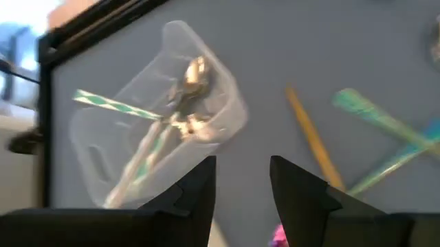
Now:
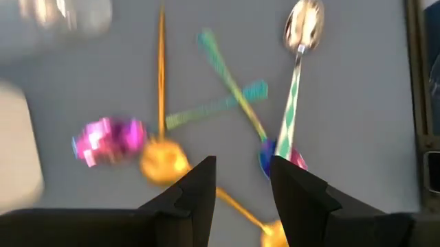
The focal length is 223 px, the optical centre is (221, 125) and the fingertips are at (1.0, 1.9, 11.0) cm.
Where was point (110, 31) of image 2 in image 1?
[250, 126]
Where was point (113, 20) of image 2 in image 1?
[249, 116]
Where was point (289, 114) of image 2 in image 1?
out of view
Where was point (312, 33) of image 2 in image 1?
out of view
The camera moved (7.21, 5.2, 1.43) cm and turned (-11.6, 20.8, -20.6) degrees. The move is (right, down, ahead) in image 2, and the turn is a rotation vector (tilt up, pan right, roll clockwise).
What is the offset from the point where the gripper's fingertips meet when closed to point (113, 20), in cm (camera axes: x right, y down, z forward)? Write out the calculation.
Same point in image 1: (249, 116)
Lens distortion: small
Without the rotation = (249, 116) rotated by (11.6, -20.8, 20.6) degrees = (178, 66)
Disparity in x = 178 - 113 = 65 px
Pixels from centre = 178 - 221 = -43 px
Depth = (focal length * move right - pixels from centre * move ahead) / disparity = (223 * 7.21 - (-43) * 1.43) / 65 = (1607.83 - (-61.49)) / 65 = 1669.32 / 65 = 25.7 cm
Right of the camera ~ -12.7 cm
Down from the camera ~ -12.3 cm
From the fingertips = (right, down, depth) - fingertips = (-12.7, -12.3, 25.7) - (1.0, 1.9, 11.0) = (-13.7, -14.2, 14.7) cm
Is that point where the fingertips would close? no
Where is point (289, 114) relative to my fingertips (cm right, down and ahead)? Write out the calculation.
Same point in image 1: out of view, so can't triangulate
Estimated depth ~ 23.0 cm
Right of the camera = (x - centre x) * depth / focal length = (289 - 221) * 23.0 / 223 = 7.0 cm
Down from the camera = (y - centre y) * depth / focal length = (114 - 125) * 23.0 / 223 = -1.1 cm
From the fingertips = (right, down, depth) - fingertips = (7.0, -1.1, 23.0) - (1.0, 1.9, 11.0) = (6.0, -3.0, 12.0) cm
Is that point where the fingertips would close? no
